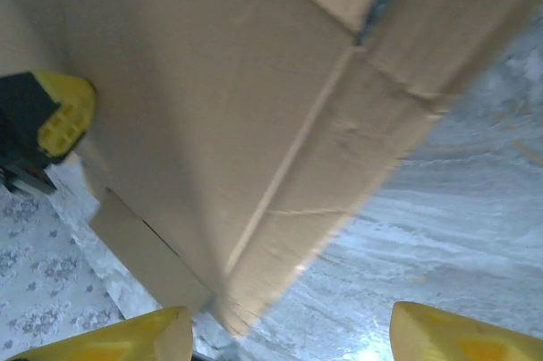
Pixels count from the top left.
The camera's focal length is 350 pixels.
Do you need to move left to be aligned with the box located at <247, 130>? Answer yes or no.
yes
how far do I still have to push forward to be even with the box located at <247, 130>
0.135 meters
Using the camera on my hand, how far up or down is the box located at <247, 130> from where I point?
up by 0.015 meters
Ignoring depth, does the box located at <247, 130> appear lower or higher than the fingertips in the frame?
higher
